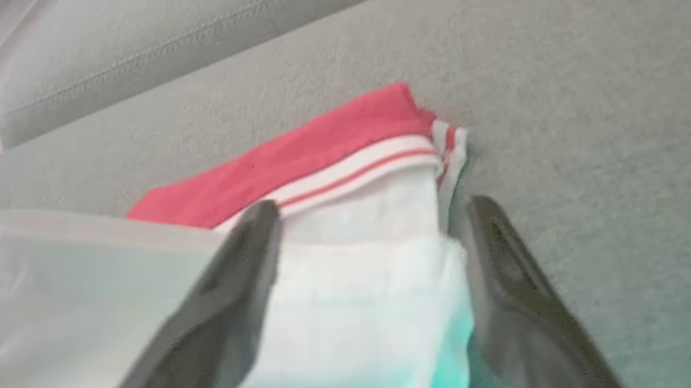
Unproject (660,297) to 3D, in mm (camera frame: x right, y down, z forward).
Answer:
(76, 25, 133)

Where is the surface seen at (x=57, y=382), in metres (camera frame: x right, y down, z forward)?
(-0.078, 0.051, 0.154)

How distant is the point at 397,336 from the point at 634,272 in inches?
2.46

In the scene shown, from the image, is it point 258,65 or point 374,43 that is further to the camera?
point 258,65

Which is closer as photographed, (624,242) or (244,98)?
(624,242)

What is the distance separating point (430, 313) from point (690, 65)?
125mm

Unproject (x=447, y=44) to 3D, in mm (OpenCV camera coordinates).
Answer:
(46, -67, 244)

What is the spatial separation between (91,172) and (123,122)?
2.00 inches

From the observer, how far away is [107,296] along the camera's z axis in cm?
15.3

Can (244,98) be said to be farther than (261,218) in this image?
Yes

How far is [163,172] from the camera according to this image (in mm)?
260

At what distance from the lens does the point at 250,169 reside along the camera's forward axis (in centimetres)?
20.2

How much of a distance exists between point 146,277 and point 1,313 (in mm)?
39

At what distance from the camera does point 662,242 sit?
141 millimetres

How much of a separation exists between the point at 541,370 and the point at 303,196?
11.5 cm

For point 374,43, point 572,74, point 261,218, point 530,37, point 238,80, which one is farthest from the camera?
point 238,80

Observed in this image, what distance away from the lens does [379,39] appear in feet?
0.900

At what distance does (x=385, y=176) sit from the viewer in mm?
172

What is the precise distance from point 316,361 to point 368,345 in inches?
0.53

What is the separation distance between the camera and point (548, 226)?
15.7cm

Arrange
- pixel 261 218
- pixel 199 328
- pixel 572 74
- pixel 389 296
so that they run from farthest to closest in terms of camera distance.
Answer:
pixel 572 74 → pixel 389 296 → pixel 261 218 → pixel 199 328

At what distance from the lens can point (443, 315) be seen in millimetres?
137

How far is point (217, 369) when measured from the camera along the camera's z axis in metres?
0.078
